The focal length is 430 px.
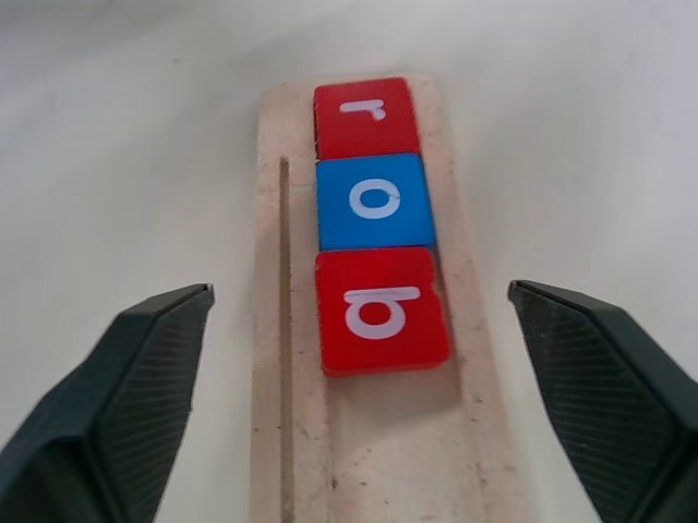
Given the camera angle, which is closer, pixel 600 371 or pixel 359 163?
pixel 600 371

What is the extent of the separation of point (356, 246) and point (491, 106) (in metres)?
0.076

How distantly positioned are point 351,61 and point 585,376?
13.9 cm

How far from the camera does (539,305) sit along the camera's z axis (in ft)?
0.295

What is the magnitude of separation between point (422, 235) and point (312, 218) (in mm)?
35

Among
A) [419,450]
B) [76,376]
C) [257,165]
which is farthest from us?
[257,165]

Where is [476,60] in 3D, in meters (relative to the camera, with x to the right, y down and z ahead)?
(0.050, -0.075, 0.160)

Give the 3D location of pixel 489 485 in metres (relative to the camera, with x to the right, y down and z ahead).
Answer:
(0.034, 0.053, 0.101)

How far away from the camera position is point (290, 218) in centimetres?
13.5

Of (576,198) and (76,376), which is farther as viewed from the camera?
(576,198)

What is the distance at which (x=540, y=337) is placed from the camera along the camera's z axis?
9.0cm

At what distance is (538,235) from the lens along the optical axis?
0.416 feet

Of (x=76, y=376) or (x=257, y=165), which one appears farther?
(x=257, y=165)

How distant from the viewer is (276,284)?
0.125 meters

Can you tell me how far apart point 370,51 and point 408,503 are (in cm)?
15.4

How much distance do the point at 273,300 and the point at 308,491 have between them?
1.97 inches

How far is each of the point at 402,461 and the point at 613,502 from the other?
47 millimetres

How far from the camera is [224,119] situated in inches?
6.29

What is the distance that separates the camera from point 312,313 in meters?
0.119

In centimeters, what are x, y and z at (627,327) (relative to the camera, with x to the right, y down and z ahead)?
(4.7, 1.1, 7.0)

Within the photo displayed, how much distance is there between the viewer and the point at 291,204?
13.7 centimetres

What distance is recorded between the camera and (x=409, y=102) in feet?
0.467

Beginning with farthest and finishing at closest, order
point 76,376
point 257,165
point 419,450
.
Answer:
point 257,165, point 419,450, point 76,376
